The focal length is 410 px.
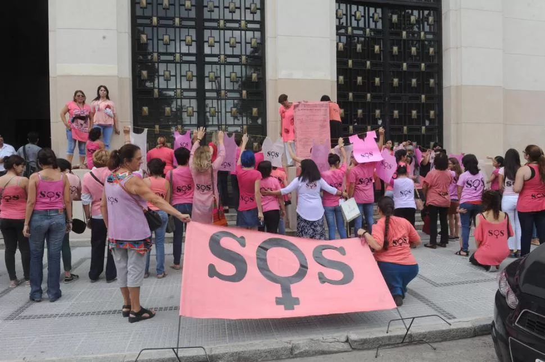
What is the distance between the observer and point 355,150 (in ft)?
26.5

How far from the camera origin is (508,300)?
3.29 metres

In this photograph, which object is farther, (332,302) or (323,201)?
(323,201)

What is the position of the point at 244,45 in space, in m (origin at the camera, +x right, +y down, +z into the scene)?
(-0.80, -3.82, 11.61)

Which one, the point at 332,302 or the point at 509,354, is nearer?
the point at 509,354

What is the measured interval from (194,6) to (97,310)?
8.97 meters

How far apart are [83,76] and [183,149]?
5.09 meters

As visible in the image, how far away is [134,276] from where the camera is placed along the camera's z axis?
15.0ft

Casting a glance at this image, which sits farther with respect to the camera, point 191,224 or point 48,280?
point 48,280

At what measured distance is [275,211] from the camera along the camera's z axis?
6.86m

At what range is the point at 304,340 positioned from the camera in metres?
4.13

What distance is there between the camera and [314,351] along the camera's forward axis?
4.06 meters

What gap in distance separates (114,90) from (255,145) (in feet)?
12.8

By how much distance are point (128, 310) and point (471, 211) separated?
636 cm

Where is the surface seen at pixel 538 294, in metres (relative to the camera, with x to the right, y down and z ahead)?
(1.97, 0.84, 3.04)

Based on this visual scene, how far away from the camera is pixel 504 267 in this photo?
3803 millimetres

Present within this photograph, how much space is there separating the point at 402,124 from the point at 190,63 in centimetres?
671

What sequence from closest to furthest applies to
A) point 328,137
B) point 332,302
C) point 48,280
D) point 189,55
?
point 332,302, point 48,280, point 328,137, point 189,55

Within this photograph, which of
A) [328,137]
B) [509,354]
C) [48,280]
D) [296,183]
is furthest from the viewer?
[328,137]

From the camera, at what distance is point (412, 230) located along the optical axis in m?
5.21

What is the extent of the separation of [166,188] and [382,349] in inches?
152

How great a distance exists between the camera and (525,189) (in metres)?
6.42

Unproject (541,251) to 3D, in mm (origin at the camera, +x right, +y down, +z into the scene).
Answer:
(2326, 611, 3551)
